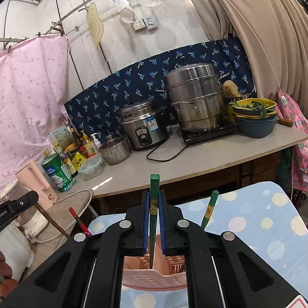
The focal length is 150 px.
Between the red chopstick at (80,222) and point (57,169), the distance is 59.6 cm.
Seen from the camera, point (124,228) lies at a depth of 7.0 cm.
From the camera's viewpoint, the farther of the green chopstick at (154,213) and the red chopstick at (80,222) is the red chopstick.
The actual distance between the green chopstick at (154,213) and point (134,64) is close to 100.4 cm.
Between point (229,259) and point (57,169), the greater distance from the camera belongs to point (57,169).
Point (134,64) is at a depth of 86.0 cm.
